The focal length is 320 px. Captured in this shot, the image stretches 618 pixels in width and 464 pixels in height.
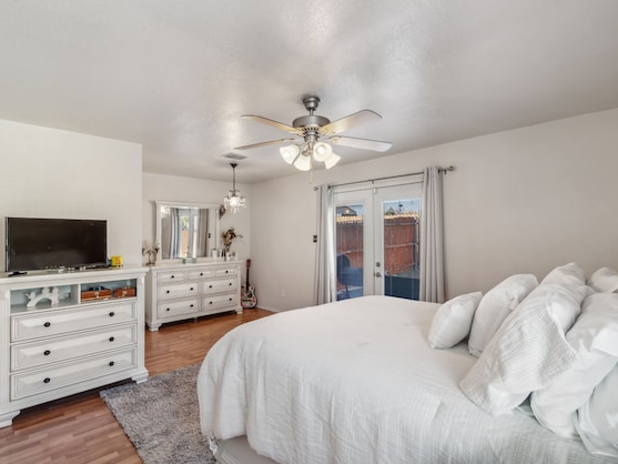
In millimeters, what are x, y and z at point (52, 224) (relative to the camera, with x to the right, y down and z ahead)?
(-2390, -67, 2843)

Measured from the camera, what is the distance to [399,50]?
1863 millimetres

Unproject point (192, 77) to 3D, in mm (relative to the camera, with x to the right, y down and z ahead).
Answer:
(-777, -1028, 2084)

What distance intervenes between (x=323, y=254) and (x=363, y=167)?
4.70ft

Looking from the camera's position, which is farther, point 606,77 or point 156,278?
point 156,278

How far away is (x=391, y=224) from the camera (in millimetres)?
4433

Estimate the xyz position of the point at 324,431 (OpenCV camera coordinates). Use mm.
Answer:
(66, 888, 1432)

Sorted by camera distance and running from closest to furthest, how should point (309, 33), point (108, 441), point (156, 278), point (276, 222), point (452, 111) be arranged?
point (309, 33), point (108, 441), point (452, 111), point (156, 278), point (276, 222)

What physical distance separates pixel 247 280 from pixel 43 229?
406 cm

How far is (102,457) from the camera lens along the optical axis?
6.68ft

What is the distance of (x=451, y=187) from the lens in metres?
3.83

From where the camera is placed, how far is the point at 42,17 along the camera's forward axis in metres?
1.46

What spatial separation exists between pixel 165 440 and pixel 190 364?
1346 mm

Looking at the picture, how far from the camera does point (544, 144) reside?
3211 mm

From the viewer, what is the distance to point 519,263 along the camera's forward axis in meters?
3.38

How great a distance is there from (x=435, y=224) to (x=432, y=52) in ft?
7.47

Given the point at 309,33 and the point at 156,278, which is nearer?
the point at 309,33

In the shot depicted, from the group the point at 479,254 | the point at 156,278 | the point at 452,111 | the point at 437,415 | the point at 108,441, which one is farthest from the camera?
the point at 156,278

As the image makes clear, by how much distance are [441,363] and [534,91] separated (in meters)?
2.16

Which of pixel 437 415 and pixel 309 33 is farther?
pixel 309 33

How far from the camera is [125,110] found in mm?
2585

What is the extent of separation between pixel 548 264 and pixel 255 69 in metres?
3.20

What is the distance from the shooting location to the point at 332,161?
2.40 m
